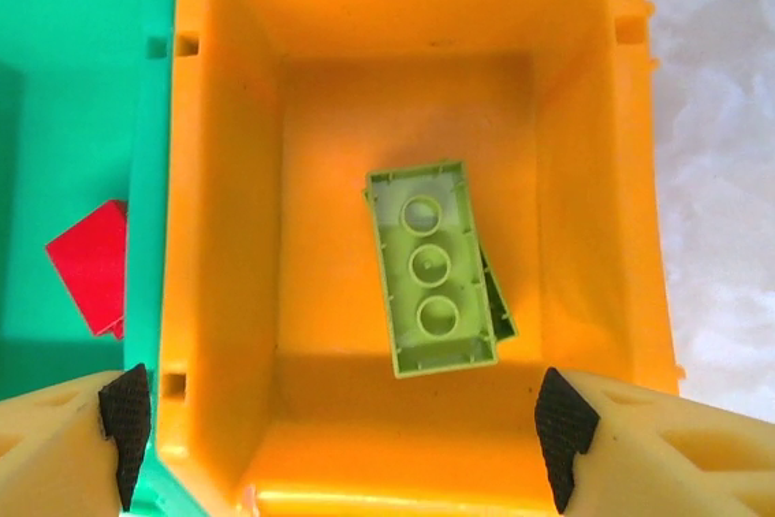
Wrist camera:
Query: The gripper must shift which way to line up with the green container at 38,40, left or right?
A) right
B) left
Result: B
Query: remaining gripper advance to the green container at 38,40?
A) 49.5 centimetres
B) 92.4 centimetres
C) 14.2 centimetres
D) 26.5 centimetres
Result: C
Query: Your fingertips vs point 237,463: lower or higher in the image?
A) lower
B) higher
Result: B
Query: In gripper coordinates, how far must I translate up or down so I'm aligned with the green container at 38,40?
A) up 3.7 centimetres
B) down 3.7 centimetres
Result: A
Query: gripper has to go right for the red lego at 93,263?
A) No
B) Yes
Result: A
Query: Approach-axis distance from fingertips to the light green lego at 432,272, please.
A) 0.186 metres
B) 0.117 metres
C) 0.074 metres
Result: C
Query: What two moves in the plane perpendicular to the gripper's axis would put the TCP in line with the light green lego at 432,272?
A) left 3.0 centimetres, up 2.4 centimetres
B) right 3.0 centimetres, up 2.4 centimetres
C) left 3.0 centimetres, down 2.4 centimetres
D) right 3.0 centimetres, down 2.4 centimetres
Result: D
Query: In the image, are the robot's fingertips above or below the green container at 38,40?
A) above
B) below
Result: B
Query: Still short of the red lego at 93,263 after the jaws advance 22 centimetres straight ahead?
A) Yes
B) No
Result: B
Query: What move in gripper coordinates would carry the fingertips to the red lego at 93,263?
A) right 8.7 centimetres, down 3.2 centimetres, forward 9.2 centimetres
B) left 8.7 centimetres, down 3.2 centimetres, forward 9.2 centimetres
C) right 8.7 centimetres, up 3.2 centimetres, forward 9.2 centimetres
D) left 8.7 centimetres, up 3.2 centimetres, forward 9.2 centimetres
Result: B
